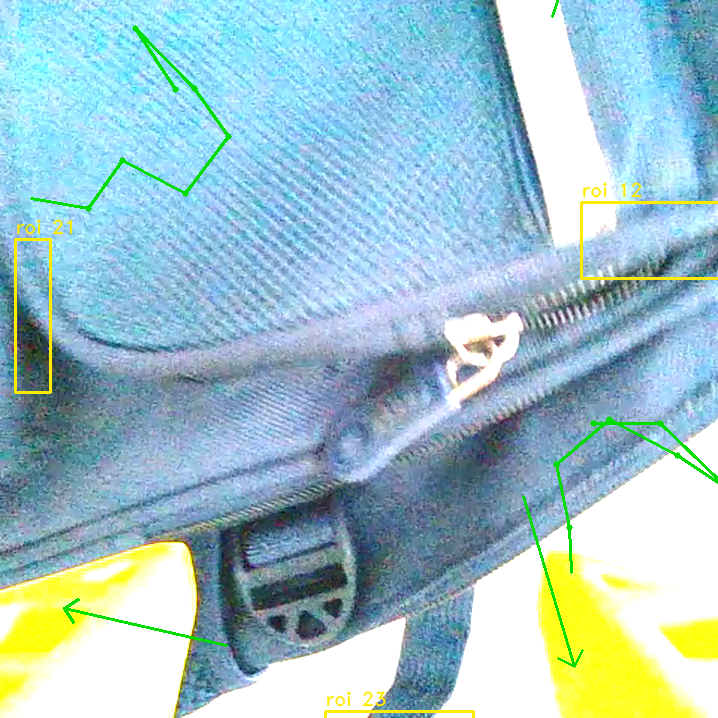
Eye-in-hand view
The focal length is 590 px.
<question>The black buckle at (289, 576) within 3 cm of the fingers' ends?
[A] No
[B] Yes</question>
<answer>[A] No</answer>
